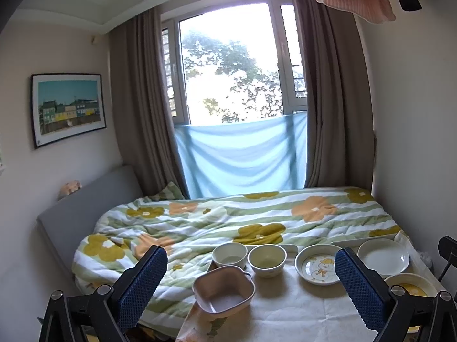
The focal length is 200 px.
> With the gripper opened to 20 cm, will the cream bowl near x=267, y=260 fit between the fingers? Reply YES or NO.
YES
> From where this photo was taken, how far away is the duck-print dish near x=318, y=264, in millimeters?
550 mm
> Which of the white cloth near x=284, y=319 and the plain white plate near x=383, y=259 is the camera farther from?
The plain white plate
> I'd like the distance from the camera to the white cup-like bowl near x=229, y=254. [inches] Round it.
24 in
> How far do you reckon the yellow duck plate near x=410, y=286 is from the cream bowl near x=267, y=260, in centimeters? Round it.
45 cm
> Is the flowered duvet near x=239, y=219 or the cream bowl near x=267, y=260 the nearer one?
The cream bowl
